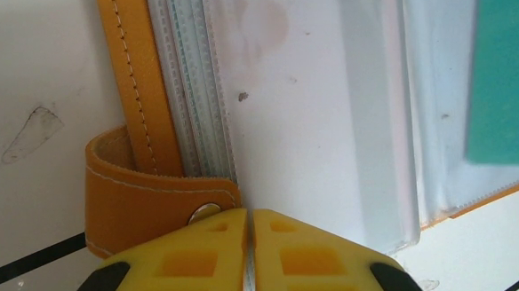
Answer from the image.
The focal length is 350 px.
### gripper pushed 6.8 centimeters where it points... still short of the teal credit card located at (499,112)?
No.

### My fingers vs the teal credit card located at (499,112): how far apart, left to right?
Right by 0.088 meters.

